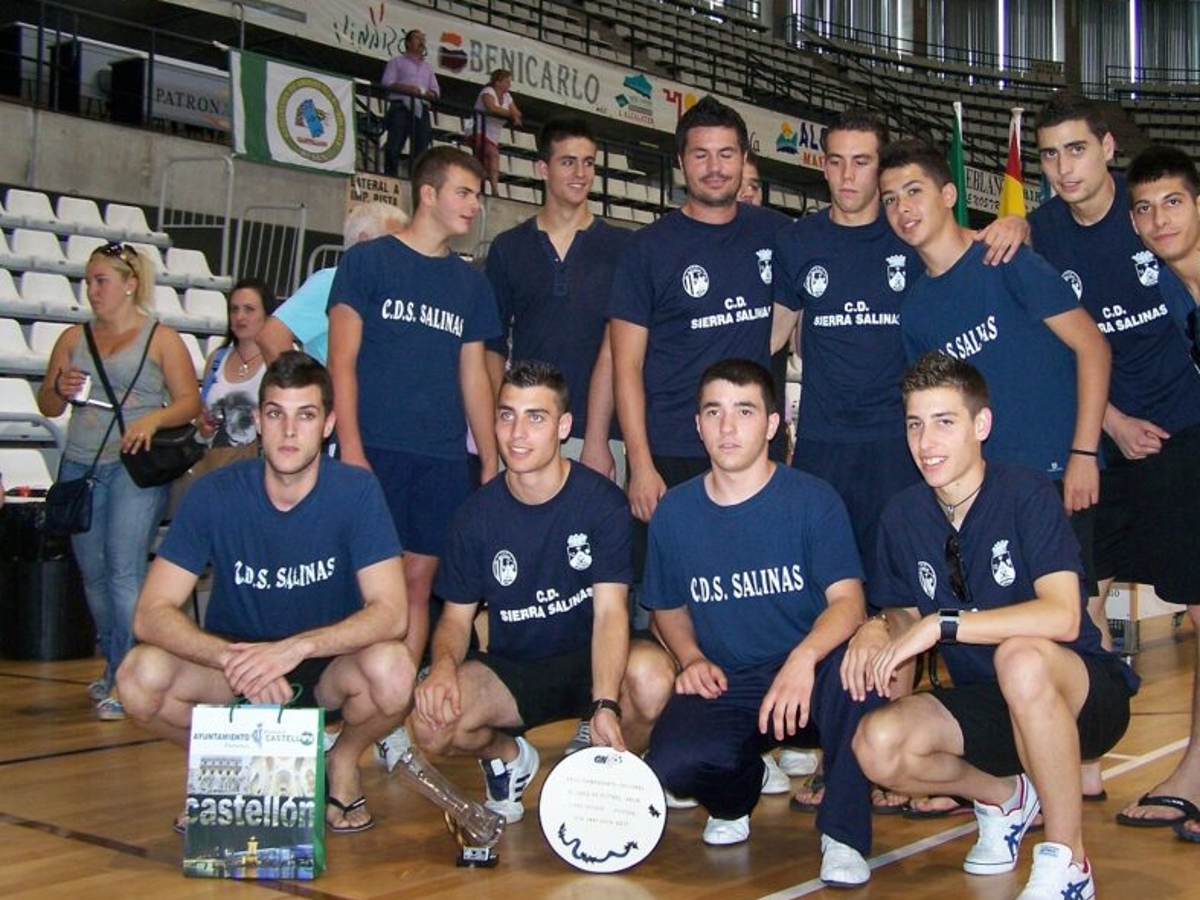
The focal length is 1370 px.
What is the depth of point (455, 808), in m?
3.211
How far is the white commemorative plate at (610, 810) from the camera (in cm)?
315.4
